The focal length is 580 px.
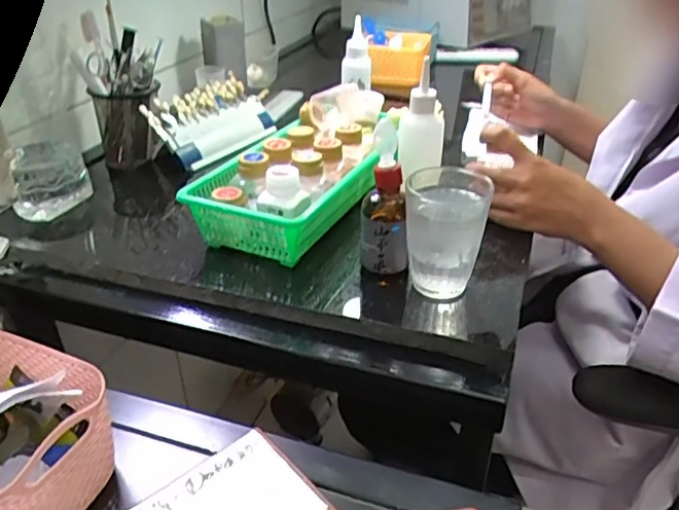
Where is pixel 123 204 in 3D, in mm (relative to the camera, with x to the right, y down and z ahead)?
(-280, -66, 750)

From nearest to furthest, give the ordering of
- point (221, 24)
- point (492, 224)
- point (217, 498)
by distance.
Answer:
point (217, 498) → point (492, 224) → point (221, 24)

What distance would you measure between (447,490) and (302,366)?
5.60 inches

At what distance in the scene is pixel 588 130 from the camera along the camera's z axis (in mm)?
798

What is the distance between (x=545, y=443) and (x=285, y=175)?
18.54 inches

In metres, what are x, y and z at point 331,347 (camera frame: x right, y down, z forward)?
(-0.006, 0.076, 0.474)

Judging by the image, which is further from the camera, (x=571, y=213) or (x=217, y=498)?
(x=571, y=213)

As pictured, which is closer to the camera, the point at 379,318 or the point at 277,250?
the point at 379,318

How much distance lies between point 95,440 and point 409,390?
0.720 feet

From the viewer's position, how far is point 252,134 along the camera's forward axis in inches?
30.31

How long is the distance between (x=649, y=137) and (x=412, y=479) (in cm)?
52.0

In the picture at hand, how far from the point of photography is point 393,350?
1.500 ft

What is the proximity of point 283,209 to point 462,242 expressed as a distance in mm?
161

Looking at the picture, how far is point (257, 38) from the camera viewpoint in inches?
46.42

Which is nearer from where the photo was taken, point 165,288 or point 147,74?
point 165,288

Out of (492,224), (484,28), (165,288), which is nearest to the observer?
(165,288)

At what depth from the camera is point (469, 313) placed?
464 millimetres

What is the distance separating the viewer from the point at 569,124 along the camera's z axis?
0.787 m

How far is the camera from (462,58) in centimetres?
122.6

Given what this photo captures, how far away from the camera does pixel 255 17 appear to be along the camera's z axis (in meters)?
1.168

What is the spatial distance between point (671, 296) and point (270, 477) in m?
0.382

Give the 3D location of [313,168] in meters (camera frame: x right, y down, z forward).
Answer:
(-0.024, -0.080, 0.533)

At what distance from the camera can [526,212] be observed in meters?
0.552
